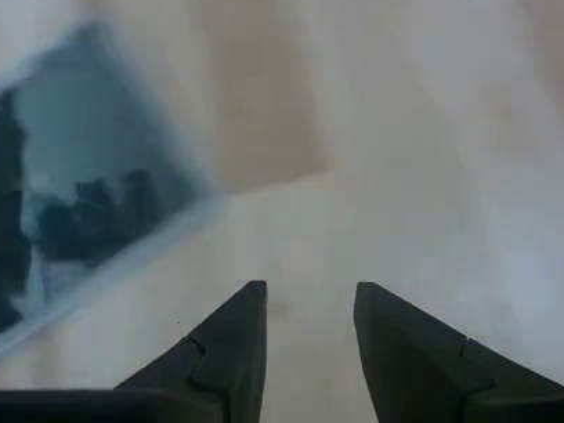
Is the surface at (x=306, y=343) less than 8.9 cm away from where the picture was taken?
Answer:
no
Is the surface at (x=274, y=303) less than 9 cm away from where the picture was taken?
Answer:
no
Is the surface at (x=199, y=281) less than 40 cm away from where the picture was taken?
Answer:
yes
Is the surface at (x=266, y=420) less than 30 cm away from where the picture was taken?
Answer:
yes
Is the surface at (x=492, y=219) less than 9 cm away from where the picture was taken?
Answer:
no
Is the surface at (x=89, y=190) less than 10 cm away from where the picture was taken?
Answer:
no
